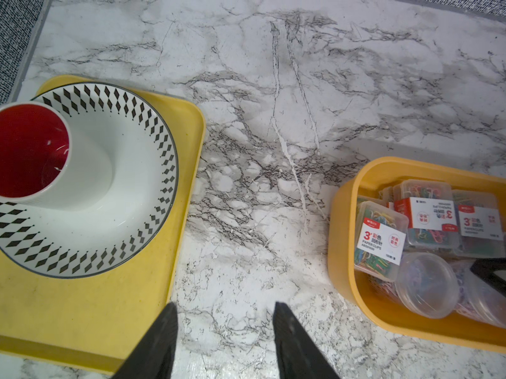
Question: To centre the red-lined cup in a zoomed-in view, which direction should the view window pan, right or left?
A) left B) right
Answer: A

Question: Would the red-lined cup mostly fit inside a crop of the image's left half?
A) yes B) no
Answer: A

